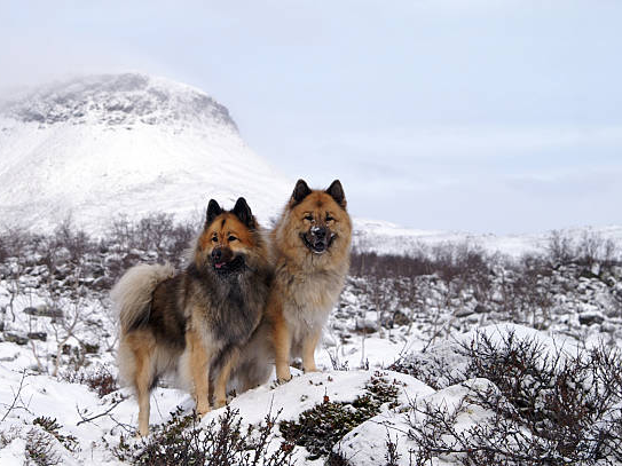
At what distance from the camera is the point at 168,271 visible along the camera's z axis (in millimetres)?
6585

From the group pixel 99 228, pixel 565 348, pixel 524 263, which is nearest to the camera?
pixel 565 348

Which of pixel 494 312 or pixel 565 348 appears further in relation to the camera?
pixel 494 312

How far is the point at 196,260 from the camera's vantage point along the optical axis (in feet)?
18.9

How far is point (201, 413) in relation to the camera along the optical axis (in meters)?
5.36

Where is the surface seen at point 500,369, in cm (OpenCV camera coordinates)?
(162, 117, 426)

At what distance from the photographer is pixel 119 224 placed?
57.6 m

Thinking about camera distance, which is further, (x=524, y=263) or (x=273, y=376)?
(x=524, y=263)

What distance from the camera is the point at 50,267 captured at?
91.0 ft

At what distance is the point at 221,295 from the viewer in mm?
5532

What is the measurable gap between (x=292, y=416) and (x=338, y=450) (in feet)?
3.12

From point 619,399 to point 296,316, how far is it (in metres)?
3.19

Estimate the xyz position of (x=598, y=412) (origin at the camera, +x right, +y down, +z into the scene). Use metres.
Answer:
(2.15, 1.35, 3.72)

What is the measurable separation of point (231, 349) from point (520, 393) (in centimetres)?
307

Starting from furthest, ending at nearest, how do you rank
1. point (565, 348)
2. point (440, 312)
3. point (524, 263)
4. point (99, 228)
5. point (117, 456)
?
point (99, 228) → point (524, 263) → point (440, 312) → point (565, 348) → point (117, 456)

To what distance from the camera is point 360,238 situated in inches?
3055

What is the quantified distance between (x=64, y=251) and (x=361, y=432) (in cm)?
3411

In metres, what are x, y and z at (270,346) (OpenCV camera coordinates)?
(-0.48, 1.36, 5.89)

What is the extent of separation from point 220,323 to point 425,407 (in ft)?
8.15

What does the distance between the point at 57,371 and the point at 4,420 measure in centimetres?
950

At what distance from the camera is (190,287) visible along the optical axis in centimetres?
571

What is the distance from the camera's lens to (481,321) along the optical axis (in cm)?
2219

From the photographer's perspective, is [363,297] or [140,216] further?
[140,216]
